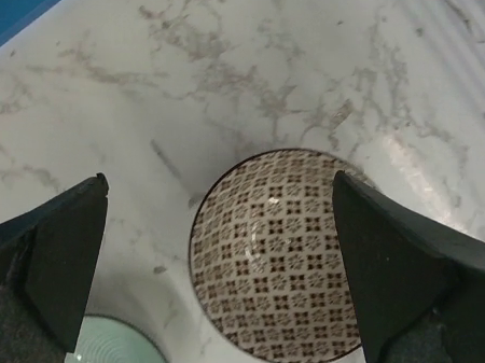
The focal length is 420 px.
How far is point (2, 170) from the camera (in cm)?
34.1
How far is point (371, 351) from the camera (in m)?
0.111
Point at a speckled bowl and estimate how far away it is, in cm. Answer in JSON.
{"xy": [268, 280], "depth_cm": 27.2}
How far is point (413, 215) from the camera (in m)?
0.103
